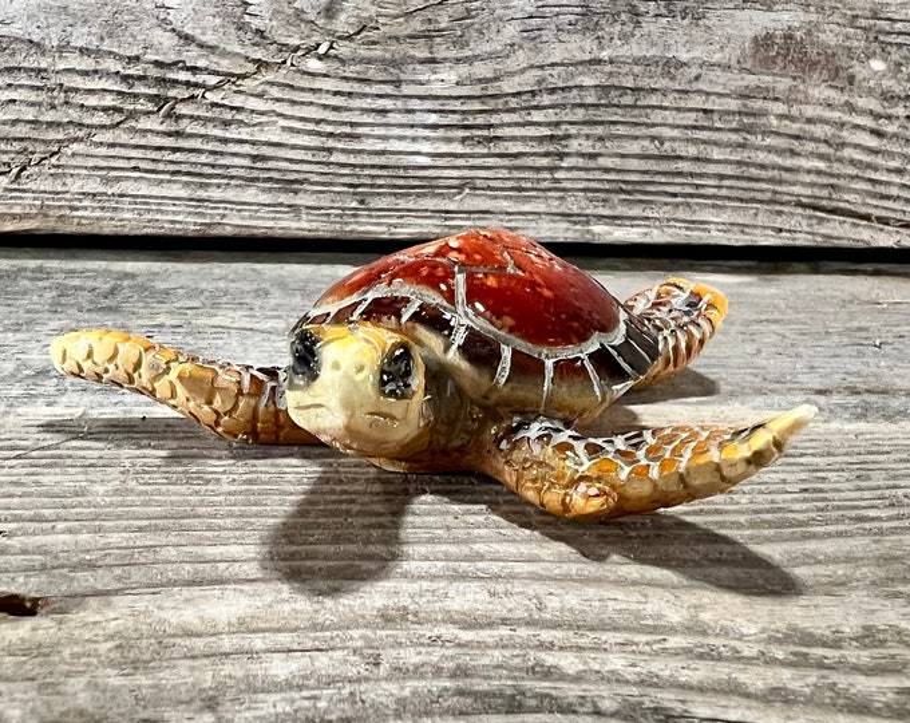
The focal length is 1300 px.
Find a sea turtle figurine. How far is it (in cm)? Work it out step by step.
Location: (469, 379)
Edge pixels: (51, 347), (811, 411)
Span in pixels = sqrt((811 - 51)**2 + (411 - 347)**2) = 763 px
True span ~ 9.0 cm
Depth = focal length * true span / span in pixels = 1300 * 9.0 / 763 = 15.3 cm
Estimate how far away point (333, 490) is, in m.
0.156
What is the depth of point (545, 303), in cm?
15.6
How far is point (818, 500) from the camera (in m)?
0.157
